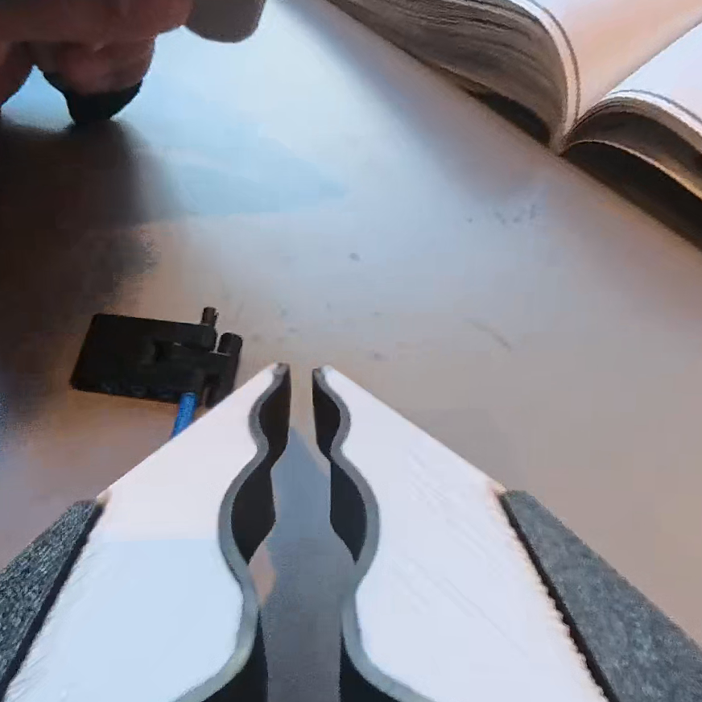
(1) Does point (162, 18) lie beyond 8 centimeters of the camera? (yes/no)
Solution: yes
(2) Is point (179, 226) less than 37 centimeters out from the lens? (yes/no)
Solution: yes
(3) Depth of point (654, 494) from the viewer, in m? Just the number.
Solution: 0.194
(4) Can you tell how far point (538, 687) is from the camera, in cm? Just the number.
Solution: 6.6
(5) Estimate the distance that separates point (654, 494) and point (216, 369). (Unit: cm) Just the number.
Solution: 13.5
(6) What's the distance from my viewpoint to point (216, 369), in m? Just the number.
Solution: 0.192
